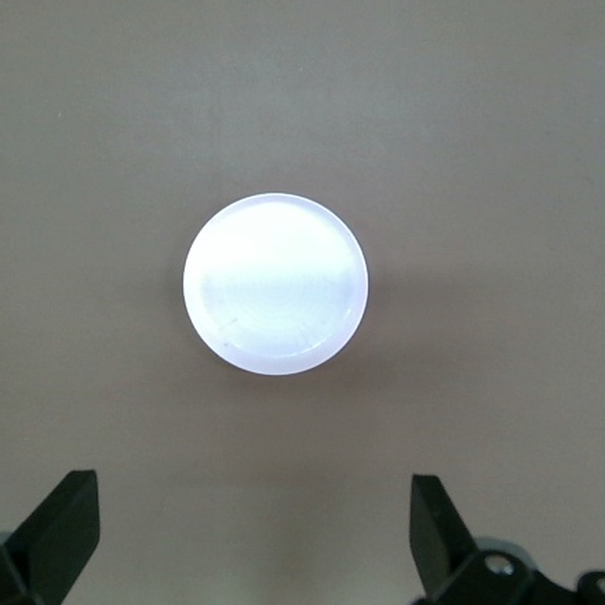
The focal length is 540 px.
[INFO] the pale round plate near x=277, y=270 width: 184 millimetres
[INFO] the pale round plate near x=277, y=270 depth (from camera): 550 millimetres
